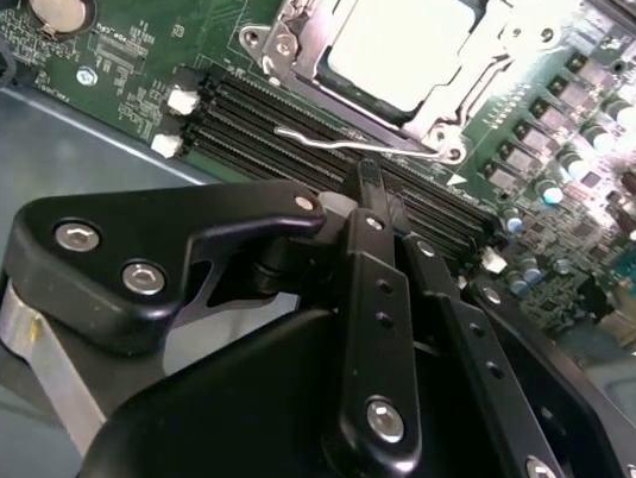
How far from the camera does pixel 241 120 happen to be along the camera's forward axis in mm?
191

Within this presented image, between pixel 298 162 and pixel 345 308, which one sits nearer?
pixel 345 308

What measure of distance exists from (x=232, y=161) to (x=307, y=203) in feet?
0.328

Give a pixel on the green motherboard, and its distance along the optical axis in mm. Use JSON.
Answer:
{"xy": [112, 46], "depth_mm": 182}

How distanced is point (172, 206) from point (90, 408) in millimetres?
38

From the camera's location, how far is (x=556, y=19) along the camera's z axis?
0.534 ft

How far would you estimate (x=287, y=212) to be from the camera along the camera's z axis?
10.5cm

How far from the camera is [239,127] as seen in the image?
0.196 m

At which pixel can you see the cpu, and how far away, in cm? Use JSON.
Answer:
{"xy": [402, 29], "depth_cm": 16.2}

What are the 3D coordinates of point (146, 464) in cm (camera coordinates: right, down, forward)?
(-1.9, 2.5, 5.3)

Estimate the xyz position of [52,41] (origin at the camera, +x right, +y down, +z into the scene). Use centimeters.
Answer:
(-10.3, -7.7, 18.2)

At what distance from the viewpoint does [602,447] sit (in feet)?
0.266

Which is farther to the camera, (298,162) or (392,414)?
(298,162)

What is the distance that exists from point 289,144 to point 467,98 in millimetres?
74

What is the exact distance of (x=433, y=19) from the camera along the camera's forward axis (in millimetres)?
160

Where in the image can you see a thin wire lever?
(342, 144)

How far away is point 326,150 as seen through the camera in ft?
0.650

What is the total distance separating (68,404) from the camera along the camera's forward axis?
6.9cm

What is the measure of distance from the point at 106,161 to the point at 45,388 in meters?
0.133

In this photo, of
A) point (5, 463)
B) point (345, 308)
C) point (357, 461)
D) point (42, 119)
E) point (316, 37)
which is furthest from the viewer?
point (5, 463)
